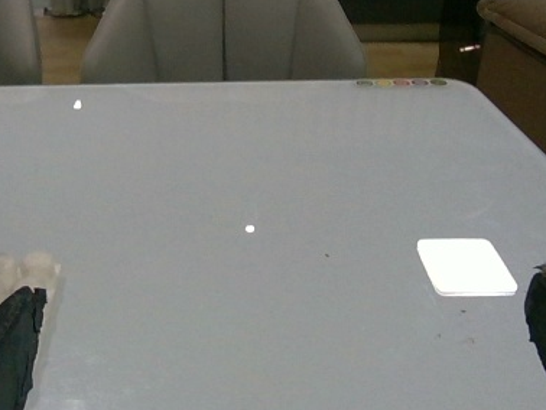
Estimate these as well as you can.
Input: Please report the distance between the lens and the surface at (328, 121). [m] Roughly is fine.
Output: Around 0.78 m.
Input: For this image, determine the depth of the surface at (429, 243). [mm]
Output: The depth is 563 mm.
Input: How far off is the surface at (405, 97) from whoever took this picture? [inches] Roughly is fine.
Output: Looks like 33 in.
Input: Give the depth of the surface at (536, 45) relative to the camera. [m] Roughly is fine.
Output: I'd estimate 1.42 m.
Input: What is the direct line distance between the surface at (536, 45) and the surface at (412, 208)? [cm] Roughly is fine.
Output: 102 cm or so.
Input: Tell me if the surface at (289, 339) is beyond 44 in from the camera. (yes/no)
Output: no
